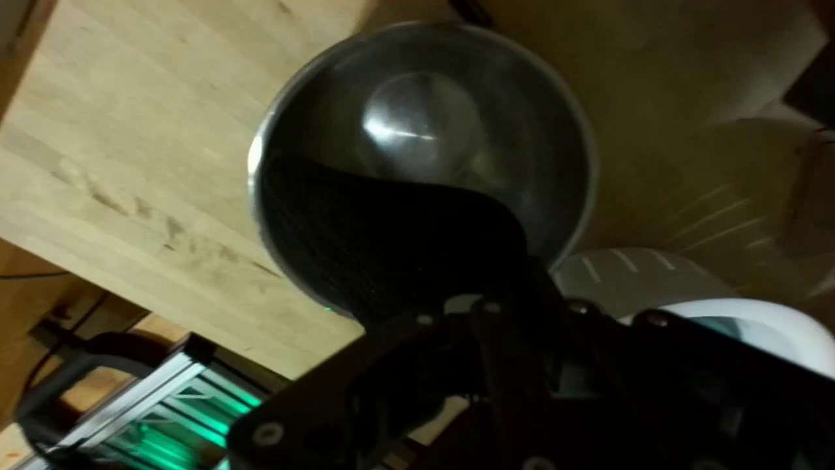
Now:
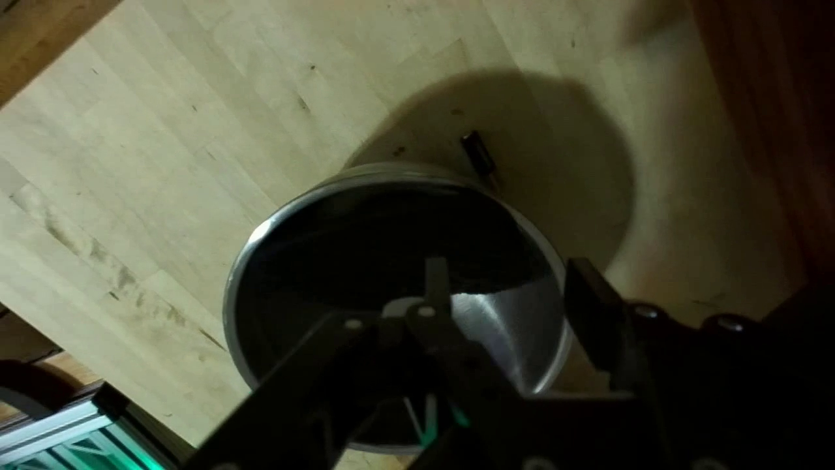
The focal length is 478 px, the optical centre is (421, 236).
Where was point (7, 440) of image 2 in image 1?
[125, 401]
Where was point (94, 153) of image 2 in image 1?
[109, 111]
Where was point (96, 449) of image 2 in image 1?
[199, 394]
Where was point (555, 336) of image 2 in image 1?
[582, 174]
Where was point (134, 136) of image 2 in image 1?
[137, 84]
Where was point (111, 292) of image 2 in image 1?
[165, 244]
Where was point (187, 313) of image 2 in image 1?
[237, 249]
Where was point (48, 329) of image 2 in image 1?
[123, 291]
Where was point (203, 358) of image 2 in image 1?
[262, 288]
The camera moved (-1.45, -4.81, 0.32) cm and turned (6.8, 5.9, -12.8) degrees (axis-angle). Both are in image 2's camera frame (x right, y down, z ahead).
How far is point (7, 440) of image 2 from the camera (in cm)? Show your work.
In image 1: (125, 401)
Lens distortion: small
Corrected for the turn = (125, 401) rotated by (-6.8, -5.9, 12.8) degrees = (-4, 397)
Parallax in y = 397 - 440 = -43 px
Pixels from centre = 397 - 236 = 161 px
Depth = (focal length × move down - pixels from centre × move ahead) / parallax = (478 × (-4.81) - 161 × 0.32) / (-43) = (-2299.18 - 51.52) / (-43) = -2350.7 / (-43) = 54.7 cm
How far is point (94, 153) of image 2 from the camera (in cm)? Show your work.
In image 1: (109, 111)
Lens distortion: small
Corrected for the turn = (109, 111) rotated by (-6.8, -5.9, 12.8) degrees = (78, 89)
Parallax in y = 89 - 153 = -64 px
Pixels from centre = 89 - 236 = -147 px
Depth = (focal length × move down - pixels from centre × move ahead) / parallax = (478 × (-4.81) - (-147) × 0.32) / (-64) = (-2299.18 - (-47.04)) / (-64) = -2252.14 / (-64) = 35.2 cm
